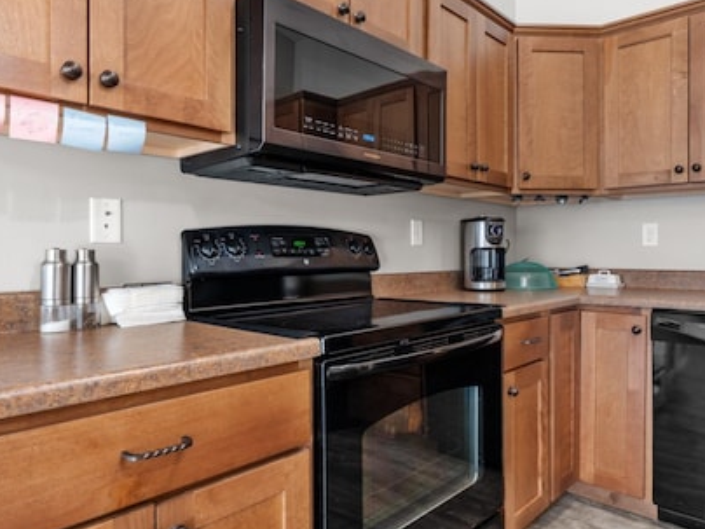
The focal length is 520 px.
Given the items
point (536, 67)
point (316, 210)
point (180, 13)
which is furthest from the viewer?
point (536, 67)

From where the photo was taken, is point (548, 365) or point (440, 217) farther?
point (440, 217)

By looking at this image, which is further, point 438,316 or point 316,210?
point 316,210

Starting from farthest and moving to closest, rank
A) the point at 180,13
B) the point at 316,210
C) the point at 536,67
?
the point at 536,67
the point at 316,210
the point at 180,13

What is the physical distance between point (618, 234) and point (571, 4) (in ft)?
4.11

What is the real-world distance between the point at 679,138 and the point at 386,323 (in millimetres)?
1745

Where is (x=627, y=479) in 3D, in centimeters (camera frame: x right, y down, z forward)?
(114, 89, 201)

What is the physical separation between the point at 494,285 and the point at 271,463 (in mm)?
1607

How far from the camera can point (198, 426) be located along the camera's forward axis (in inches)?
36.9

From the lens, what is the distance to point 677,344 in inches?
73.1

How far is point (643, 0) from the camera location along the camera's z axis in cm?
245

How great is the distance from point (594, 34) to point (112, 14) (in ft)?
6.98

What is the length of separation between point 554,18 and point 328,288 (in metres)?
2.04

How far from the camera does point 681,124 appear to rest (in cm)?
214

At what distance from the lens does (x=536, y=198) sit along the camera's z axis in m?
2.64

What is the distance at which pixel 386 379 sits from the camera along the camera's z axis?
1.26 meters

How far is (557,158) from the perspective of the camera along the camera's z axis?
239cm

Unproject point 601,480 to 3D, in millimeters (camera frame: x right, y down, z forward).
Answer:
(1065, 925, 2085)

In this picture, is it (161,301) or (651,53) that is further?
(651,53)

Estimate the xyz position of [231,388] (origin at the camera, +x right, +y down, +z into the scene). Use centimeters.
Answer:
(-22, 23, 99)

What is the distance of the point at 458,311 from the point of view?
1.52m

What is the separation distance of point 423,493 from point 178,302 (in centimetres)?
85

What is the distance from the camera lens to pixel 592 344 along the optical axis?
6.87 feet
